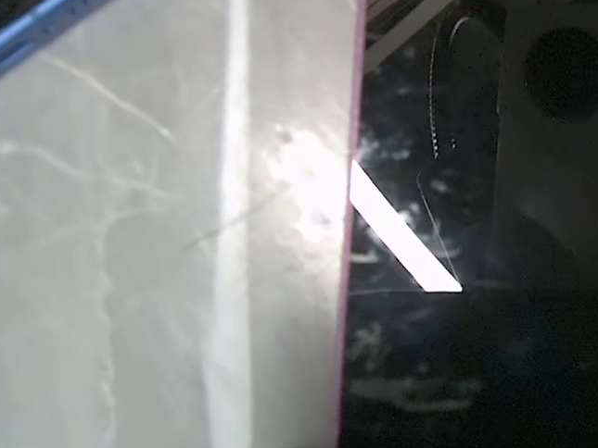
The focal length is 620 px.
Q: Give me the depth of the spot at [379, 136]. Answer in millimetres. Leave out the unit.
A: 93
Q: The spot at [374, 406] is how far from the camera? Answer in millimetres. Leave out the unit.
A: 101
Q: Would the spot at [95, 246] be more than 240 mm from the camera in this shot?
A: No
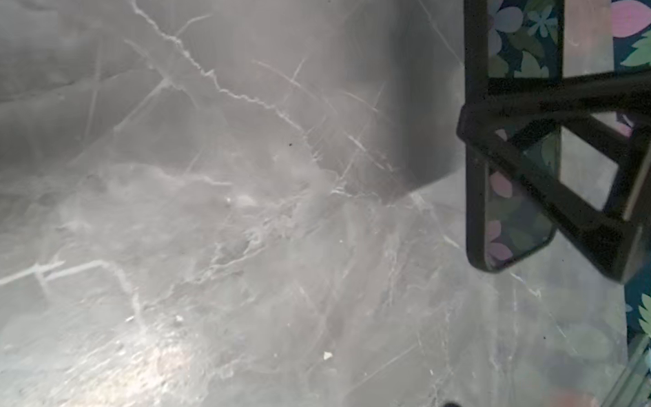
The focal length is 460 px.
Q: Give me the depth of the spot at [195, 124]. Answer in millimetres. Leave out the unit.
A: 173
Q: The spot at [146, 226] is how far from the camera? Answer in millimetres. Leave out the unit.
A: 160
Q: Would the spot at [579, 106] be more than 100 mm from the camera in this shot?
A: Yes
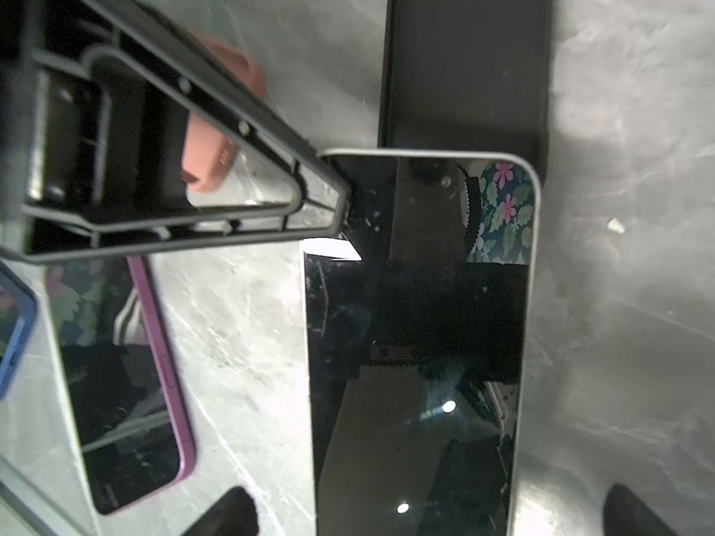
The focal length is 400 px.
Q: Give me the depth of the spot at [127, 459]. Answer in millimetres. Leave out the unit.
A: 234
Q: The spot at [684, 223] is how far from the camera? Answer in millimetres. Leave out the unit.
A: 129
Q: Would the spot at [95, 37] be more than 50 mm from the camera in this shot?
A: Yes
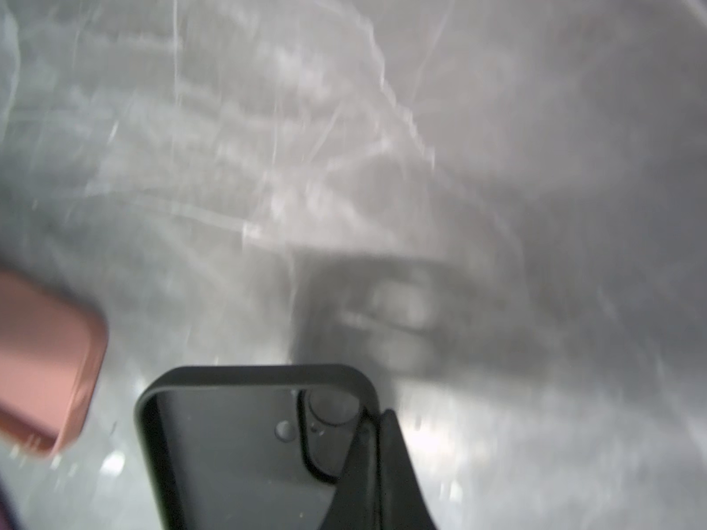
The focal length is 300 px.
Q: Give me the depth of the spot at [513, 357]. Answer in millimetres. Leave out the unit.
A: 127
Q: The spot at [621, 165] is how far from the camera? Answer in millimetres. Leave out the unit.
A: 114
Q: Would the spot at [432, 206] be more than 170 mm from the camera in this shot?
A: No
